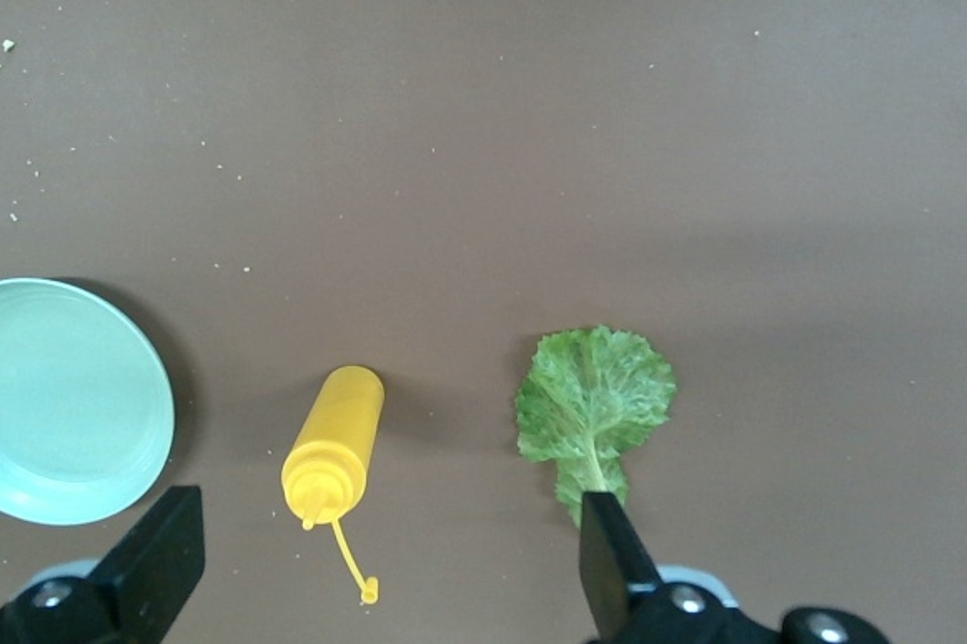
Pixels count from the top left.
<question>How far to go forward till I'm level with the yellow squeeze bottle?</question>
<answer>Approx. 17.6 centimeters</answer>
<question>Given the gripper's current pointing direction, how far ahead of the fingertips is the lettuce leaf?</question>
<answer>Approx. 29.6 centimeters</answer>
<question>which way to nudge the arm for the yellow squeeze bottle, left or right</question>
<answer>Left</answer>
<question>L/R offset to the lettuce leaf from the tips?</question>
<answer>12.7 centimeters right</answer>
